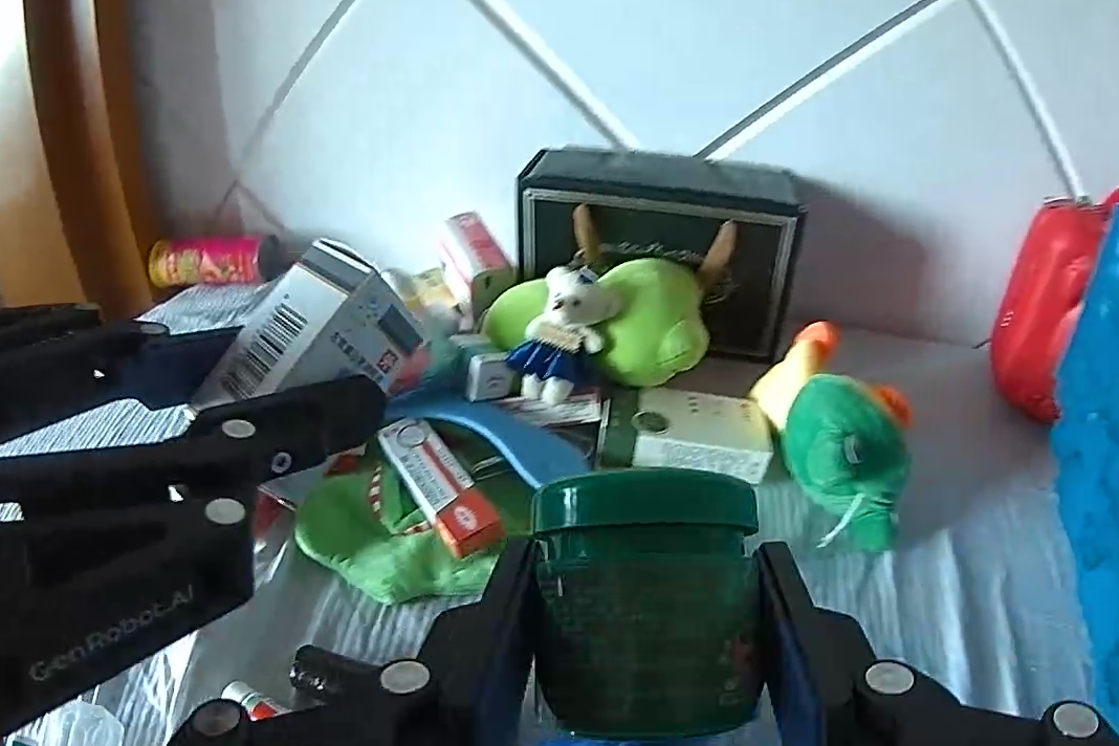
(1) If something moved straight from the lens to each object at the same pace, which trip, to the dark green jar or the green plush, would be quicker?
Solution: the dark green jar
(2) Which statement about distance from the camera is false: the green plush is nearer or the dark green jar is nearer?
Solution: the green plush is nearer
